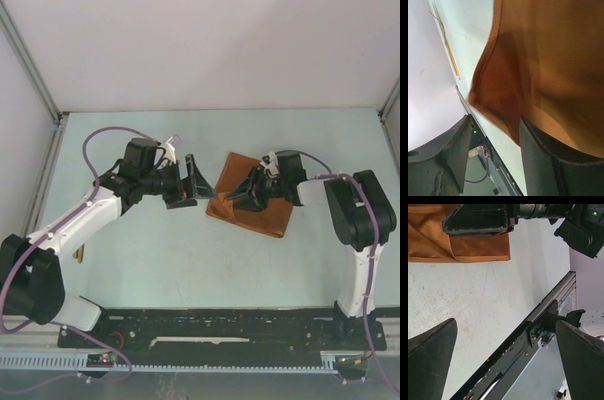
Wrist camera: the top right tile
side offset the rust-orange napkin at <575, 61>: right 4 centimeters
